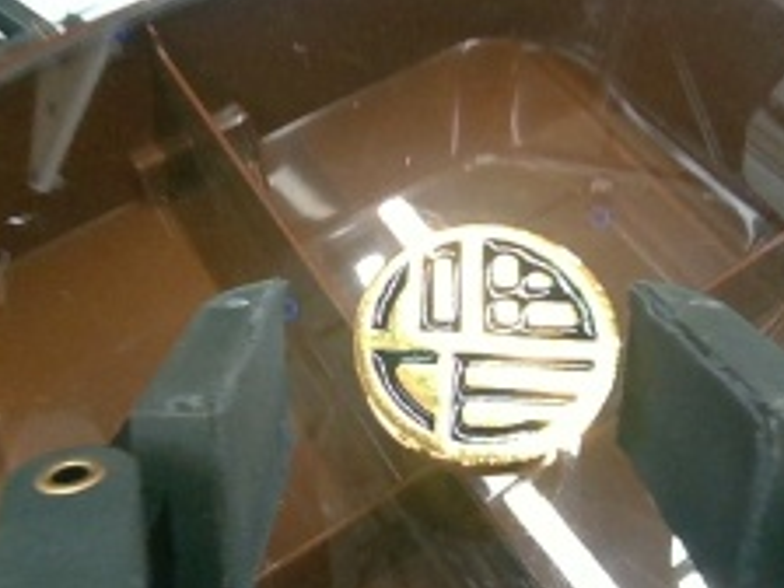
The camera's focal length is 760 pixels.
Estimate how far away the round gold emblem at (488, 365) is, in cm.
9.9
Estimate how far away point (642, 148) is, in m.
0.22
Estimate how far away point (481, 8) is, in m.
0.23
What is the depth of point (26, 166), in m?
0.19
